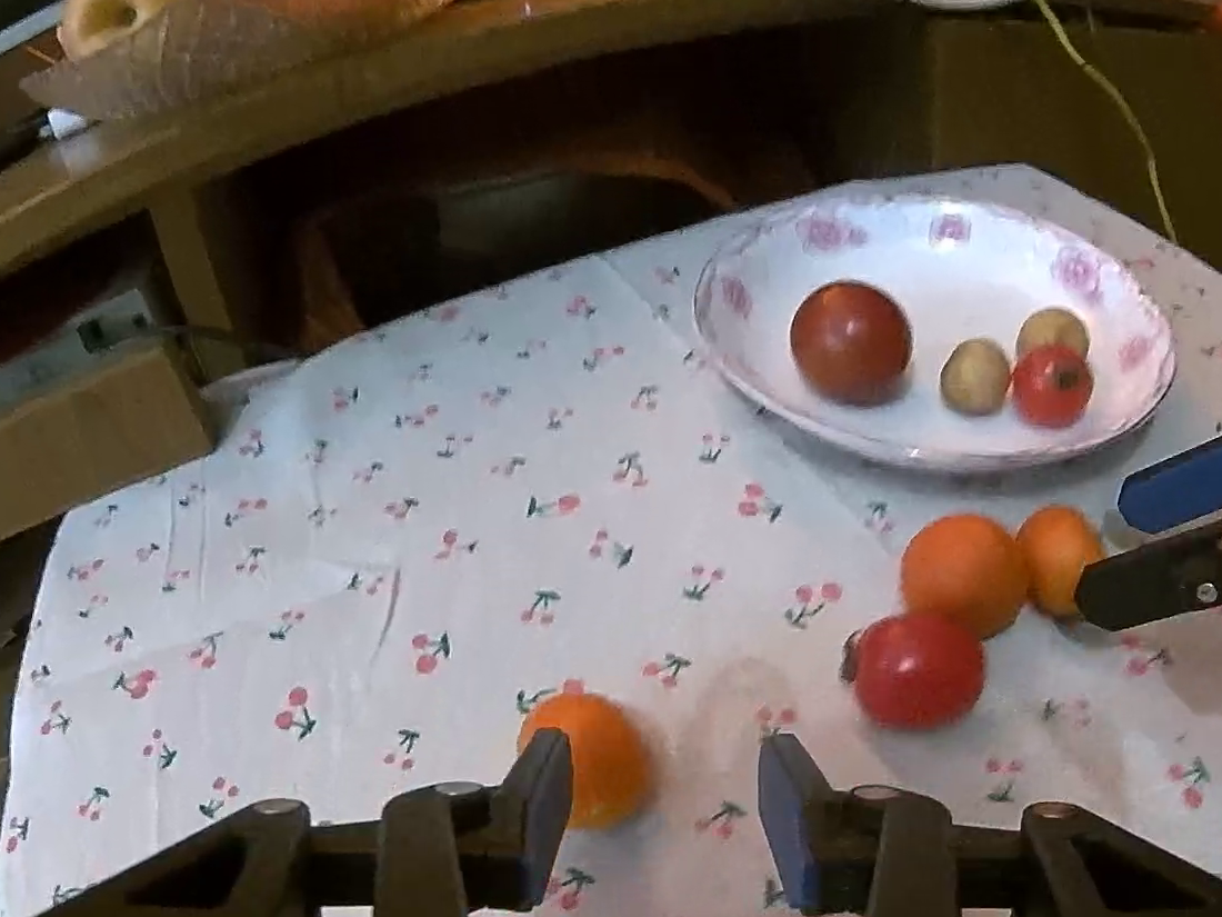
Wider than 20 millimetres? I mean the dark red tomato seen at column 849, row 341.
yes
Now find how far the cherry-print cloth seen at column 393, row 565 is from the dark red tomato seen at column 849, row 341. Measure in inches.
6.6 inches
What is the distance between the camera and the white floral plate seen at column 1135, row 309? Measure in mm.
276 millimetres
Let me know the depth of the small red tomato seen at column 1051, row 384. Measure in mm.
251 millimetres
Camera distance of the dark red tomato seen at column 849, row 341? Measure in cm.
26.6 centimetres
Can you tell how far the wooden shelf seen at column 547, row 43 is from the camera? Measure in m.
0.303 metres
